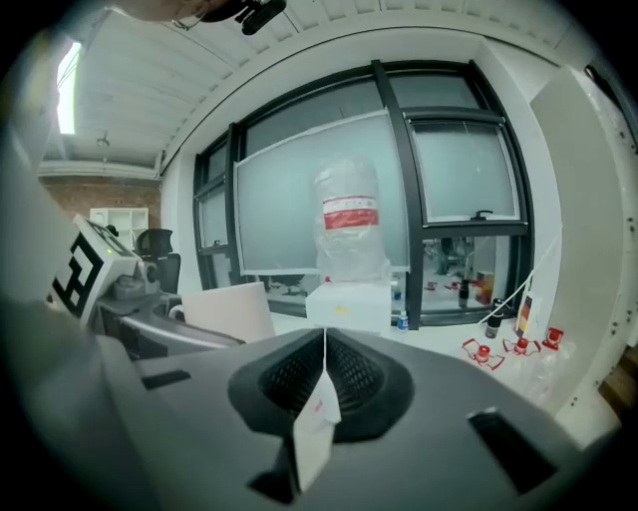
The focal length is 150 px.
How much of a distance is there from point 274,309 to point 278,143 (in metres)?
1.565

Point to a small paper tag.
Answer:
(316, 419)

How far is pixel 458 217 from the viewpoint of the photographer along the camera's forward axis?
0.764 meters

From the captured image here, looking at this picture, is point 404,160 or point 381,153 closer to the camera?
point 404,160

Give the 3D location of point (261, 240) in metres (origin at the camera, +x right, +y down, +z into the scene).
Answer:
(-0.577, -0.145, 1.375)

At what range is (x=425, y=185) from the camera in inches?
31.22

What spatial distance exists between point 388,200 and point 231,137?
1807 millimetres

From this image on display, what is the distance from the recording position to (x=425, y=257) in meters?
0.928

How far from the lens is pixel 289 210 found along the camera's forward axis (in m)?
1.218

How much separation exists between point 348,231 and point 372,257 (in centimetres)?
12.4

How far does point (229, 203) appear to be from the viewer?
4.556 ft

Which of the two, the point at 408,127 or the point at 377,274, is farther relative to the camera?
the point at 408,127

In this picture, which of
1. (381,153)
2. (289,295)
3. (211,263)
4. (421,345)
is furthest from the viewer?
(211,263)

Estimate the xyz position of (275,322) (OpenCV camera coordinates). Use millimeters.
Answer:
(-386, 560, 1160)

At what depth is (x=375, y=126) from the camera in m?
0.874

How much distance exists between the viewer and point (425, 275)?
37.36 inches

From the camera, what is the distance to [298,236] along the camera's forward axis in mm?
1217

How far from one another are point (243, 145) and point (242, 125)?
27.3cm
